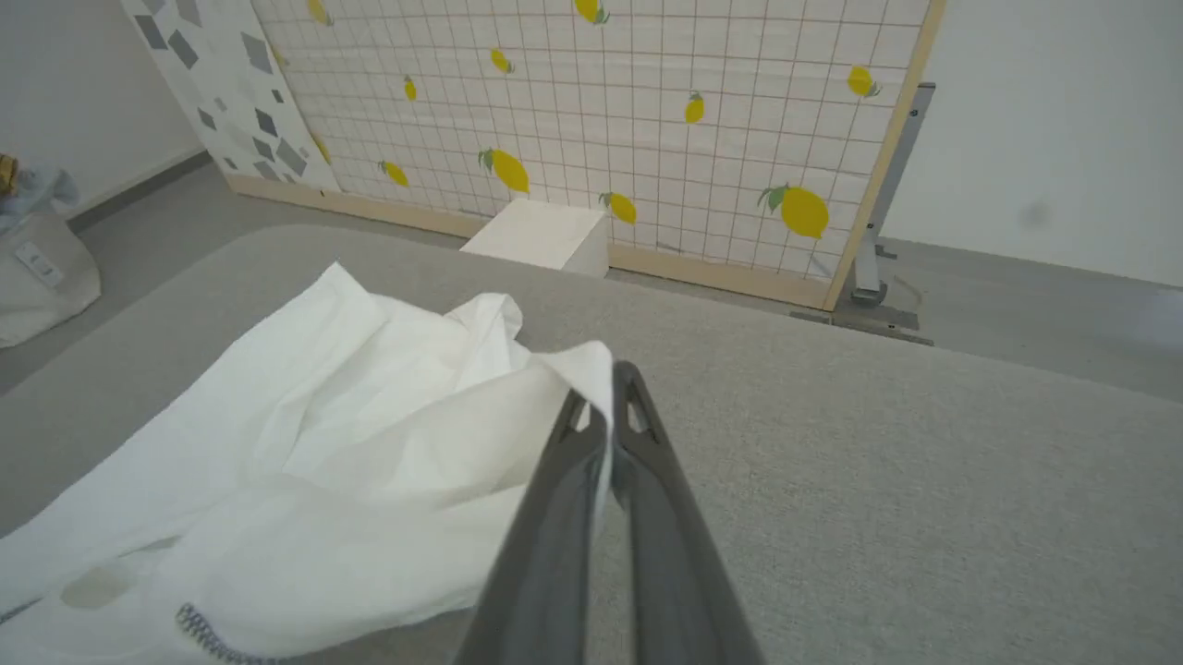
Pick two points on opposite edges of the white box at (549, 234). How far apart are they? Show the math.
Actual size: about 24.8 cm
Edges: (488, 223), (607, 245)
Size in pixels = sqrt((607 - 488)^2 + (245 - 223)^2) = 121 px
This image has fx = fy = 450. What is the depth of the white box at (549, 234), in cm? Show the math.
Depth = focal length * actual size / size in pixels = 450 * 24.8 / 121 = 92.2 cm
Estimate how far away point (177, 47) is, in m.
1.09
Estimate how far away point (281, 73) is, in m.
1.01
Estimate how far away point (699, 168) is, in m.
0.79
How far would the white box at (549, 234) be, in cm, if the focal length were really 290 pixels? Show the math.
Depth = focal length * actual size / size in pixels = 290 * 24.8 / 121 = 59.4 cm
